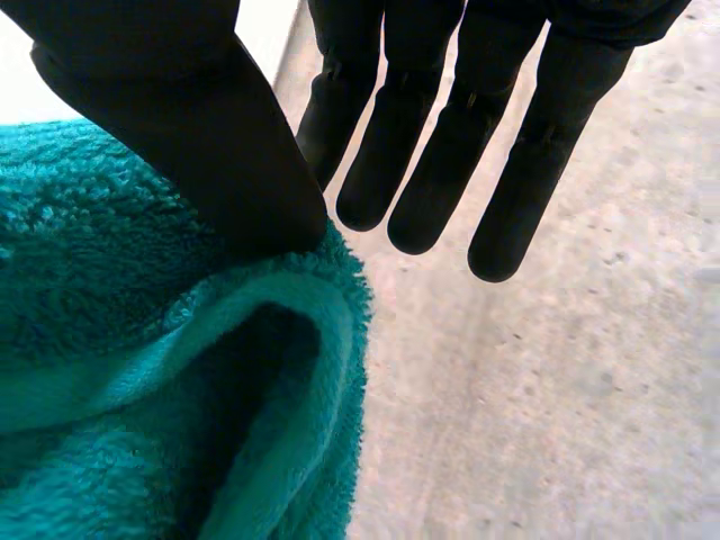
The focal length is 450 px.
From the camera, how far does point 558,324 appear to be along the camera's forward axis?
649 mm

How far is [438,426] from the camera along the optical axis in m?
0.700

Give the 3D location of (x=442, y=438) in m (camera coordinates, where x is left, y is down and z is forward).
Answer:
(-0.136, 0.269, 0.693)

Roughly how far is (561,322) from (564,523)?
0.274 metres

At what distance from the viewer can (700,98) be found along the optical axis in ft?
2.012

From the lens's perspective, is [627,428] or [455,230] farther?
[455,230]

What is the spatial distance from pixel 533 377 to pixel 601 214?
0.853ft

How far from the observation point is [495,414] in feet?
2.184

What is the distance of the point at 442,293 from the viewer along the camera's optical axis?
73.8 centimetres

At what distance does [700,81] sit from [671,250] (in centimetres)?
24.3

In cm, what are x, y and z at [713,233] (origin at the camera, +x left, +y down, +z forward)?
(-47.6, -4.4, 58.4)

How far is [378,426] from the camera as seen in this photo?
0.743 m

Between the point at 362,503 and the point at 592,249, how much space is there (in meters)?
0.541

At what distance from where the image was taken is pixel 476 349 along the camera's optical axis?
697 mm

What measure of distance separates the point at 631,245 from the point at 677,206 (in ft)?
0.256

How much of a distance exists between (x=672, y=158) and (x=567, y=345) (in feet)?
0.993

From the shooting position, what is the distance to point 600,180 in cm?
65.5

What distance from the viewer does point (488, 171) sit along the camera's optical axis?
73.2cm

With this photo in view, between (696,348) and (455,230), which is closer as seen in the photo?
(696,348)

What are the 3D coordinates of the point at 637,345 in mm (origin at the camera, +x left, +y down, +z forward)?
(-384, 109, 600)
